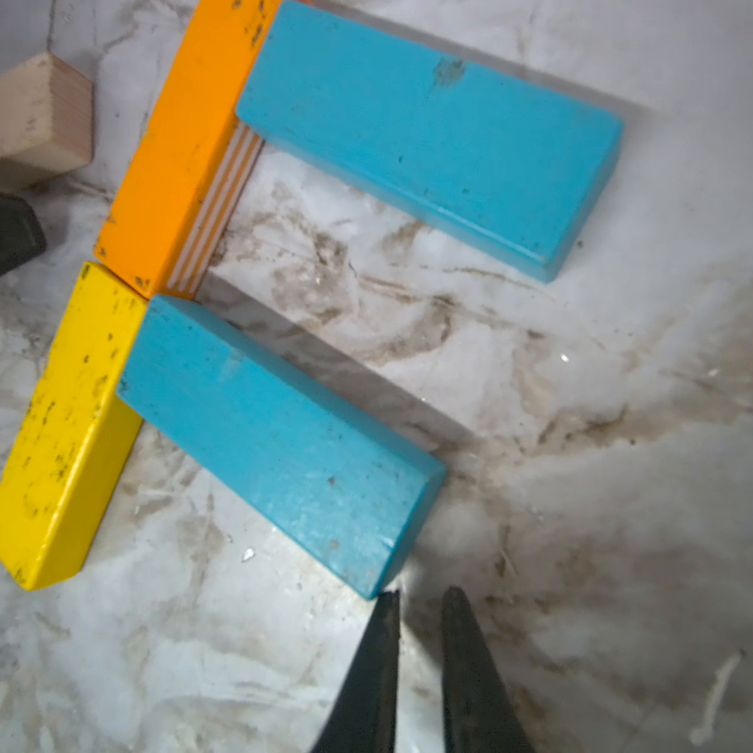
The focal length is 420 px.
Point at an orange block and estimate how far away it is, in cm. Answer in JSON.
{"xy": [199, 150], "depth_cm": 11.2}
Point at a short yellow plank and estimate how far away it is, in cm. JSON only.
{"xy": [77, 432], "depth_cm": 12.1}
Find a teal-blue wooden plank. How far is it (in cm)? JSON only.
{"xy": [479, 150], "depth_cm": 8.6}
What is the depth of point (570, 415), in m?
0.091
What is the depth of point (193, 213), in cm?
11.4
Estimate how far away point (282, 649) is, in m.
0.111
